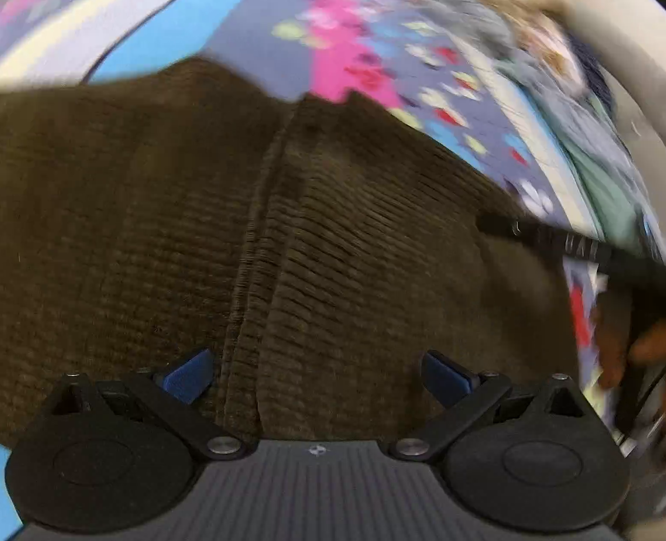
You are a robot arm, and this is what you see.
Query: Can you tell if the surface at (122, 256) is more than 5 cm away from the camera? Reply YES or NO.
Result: YES
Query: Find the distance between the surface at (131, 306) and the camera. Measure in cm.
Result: approximately 12.3 cm
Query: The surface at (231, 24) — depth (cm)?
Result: approximately 30.5 cm
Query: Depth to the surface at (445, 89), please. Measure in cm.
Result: approximately 43.5 cm
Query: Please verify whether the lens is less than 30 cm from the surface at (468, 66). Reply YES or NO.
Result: NO
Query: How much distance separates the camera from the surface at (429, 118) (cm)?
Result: approximately 34.8 cm
